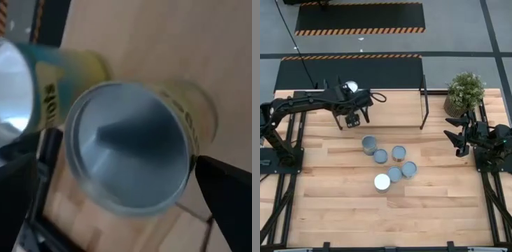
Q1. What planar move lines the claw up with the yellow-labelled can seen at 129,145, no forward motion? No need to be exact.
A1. Just 0 centimetres right and 1 centimetre up.

